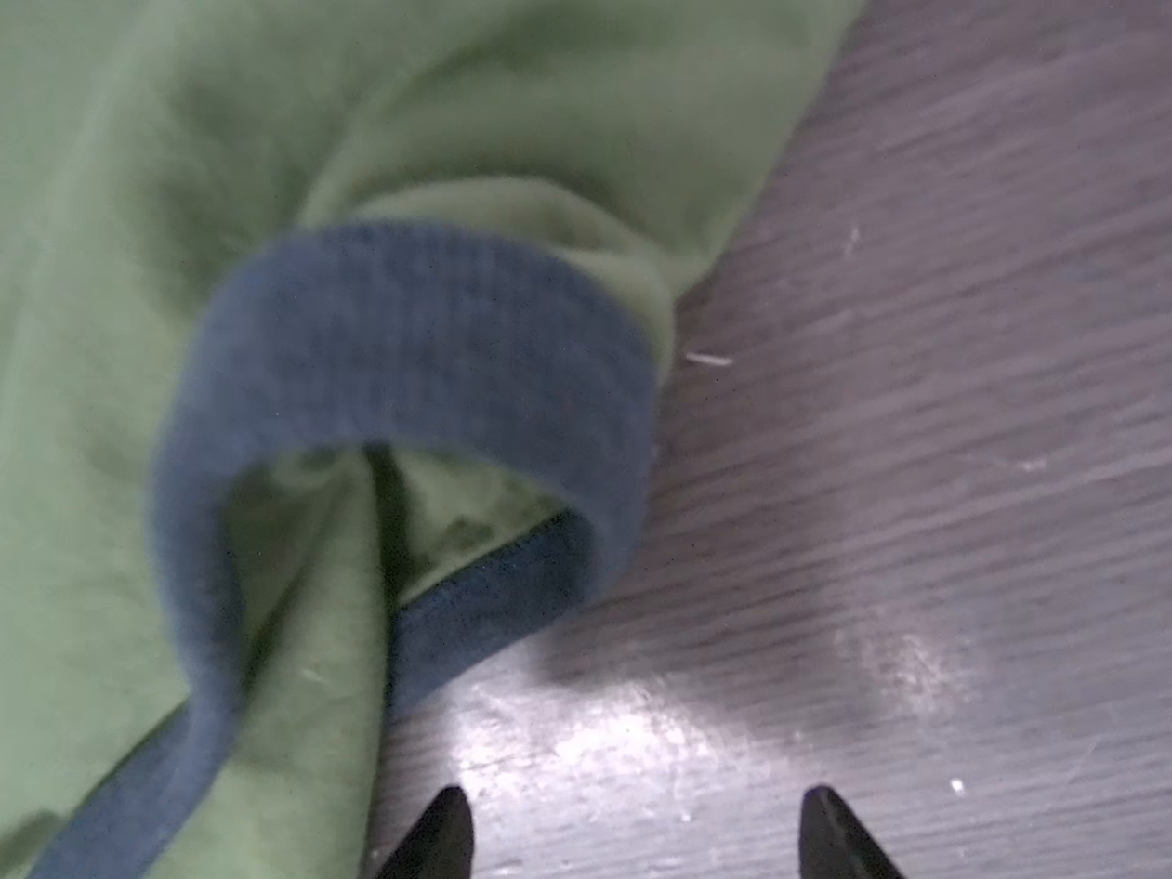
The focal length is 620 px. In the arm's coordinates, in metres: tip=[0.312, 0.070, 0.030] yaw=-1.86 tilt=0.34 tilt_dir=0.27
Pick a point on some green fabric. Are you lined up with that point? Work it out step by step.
Green fabric: at (168, 19)
Where the gripper would land: (657, 733)
Gap right in the image: about -0.056 m
Gap up in the image: about 0.102 m
Image right, in the arm's axes = (cos(yaw), sin(yaw)) = (cos(-1.86), sin(-1.86)) = (-0.285, -0.958)
Image up, in the arm's axes = (-sin(yaw), cos(yaw)) = (0.958, -0.285)
Move = gap right * image right + gap up * image up = -0.056 * (-0.285, -0.958) + 0.102 * (0.958, -0.285) = (0.114, 0.025) m
Goal = tip + move = (0.312, 0.070) + (0.114, 0.025) = (0.426, 0.095) m
Distance to move = sqrt(0.114^2 + 0.025^2) = 0.117 m
Lined up (within 0.02 m)? 0.117 >= 0.02, so no
